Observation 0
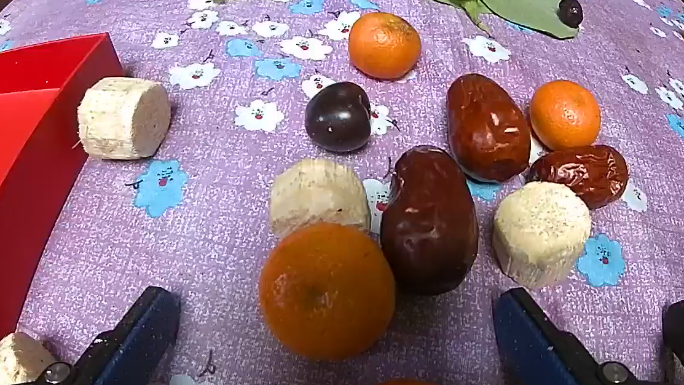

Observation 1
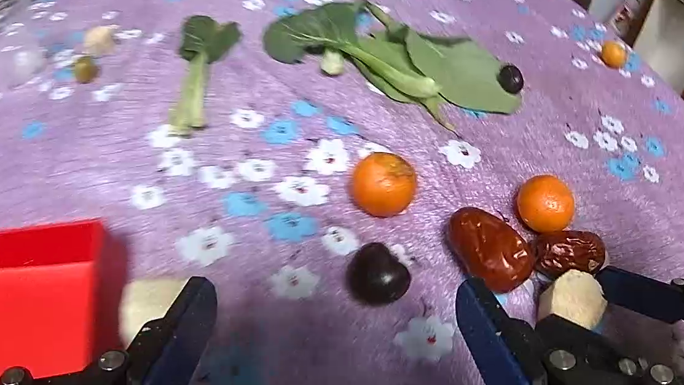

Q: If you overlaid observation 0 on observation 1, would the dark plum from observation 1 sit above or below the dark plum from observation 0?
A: below
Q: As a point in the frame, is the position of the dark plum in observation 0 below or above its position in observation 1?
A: above
